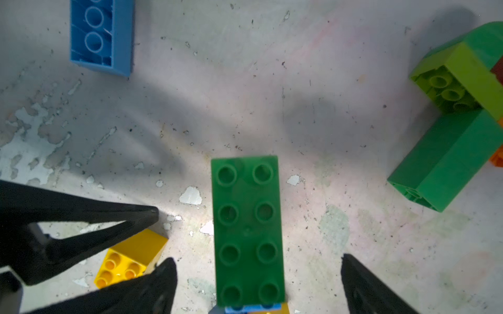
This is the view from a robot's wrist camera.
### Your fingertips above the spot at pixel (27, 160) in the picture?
no

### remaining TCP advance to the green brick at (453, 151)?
~7.0 centimetres

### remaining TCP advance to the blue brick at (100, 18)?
~10.7 centimetres

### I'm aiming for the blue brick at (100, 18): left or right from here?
left

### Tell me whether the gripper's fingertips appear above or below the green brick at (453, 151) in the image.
below

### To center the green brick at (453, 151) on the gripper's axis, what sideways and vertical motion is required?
right: 15.9 centimetres, then up: 3.2 centimetres

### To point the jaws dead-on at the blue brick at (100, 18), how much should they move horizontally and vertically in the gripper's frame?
left: 12.2 centimetres, then up: 12.0 centimetres

